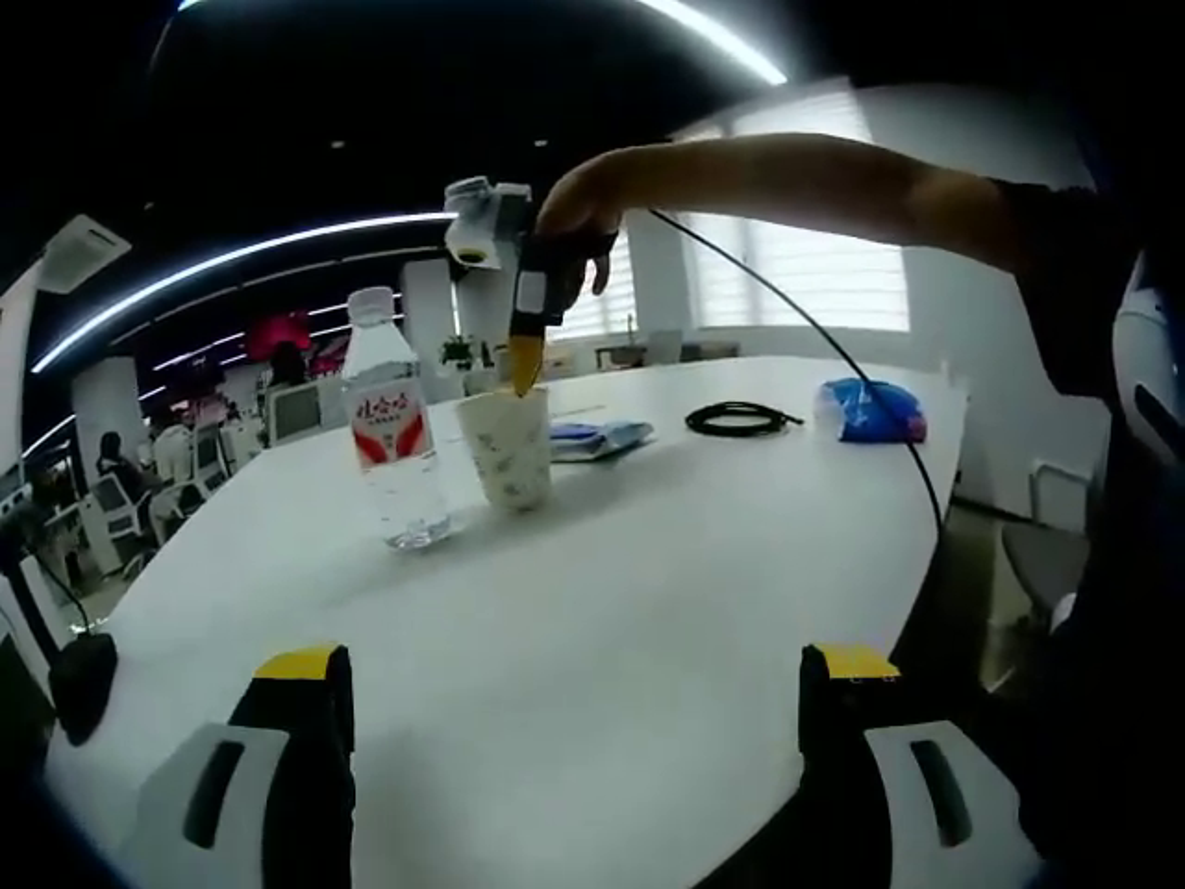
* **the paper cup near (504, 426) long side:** 88 mm
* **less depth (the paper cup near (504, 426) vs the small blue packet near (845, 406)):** the paper cup
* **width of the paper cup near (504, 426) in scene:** 57 mm
